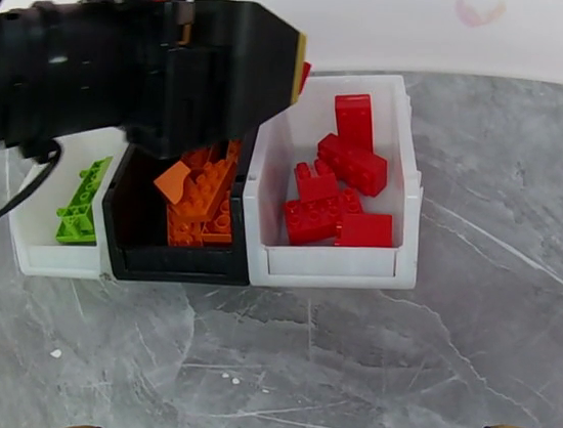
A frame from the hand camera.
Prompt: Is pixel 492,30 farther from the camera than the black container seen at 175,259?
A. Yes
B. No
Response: A

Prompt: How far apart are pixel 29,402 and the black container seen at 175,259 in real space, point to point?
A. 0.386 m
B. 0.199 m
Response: B

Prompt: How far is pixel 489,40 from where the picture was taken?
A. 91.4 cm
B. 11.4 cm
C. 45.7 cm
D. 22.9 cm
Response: C

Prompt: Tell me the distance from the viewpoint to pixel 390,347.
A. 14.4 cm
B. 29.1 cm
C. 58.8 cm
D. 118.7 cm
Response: B

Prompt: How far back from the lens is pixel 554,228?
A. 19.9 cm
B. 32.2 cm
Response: B

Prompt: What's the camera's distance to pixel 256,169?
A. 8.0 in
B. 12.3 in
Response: B

